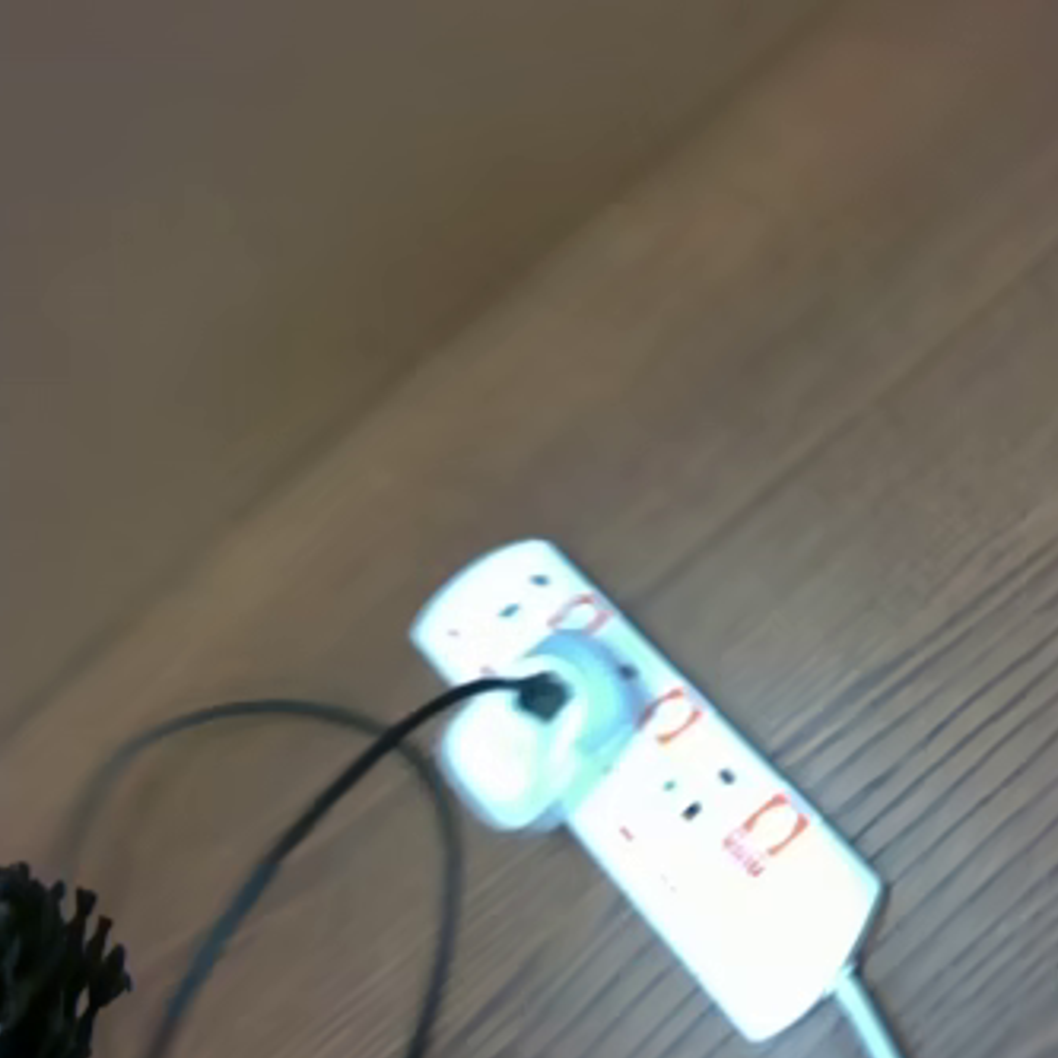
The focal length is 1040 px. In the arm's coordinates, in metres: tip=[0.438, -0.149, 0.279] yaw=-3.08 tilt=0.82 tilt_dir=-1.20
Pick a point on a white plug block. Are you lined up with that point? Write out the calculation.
White plug block: pixel (735, 868)
Where the gripper would land if it went straight down: (869, 940)
Offset right in the picture ≈ -0.042 m
Offset up in the picture ≈ 0.023 m
Picture right, in the arm's axes = (cos(yaw), sin(yaw)) = (cos(-3.08), sin(-3.08)) = (-0.998, -0.062)
Picture up, in the arm's axes = (-sin(yaw), cos(yaw)) = (0.062, -0.998)
Move = offset right × picture right + offset up × picture up = -0.042 × (-0.998, -0.062) + 0.023 × (0.062, -0.998) = (0.043, -0.020) m
Target = tip + move = (0.438, -0.149) + (0.043, -0.020) = (0.481, -0.169) m
Length of the move = √(0.043² + (-0.020)²) = 0.047 m
Lined up (within 0.02 m)? 0.047 ≥ 0.02, so no
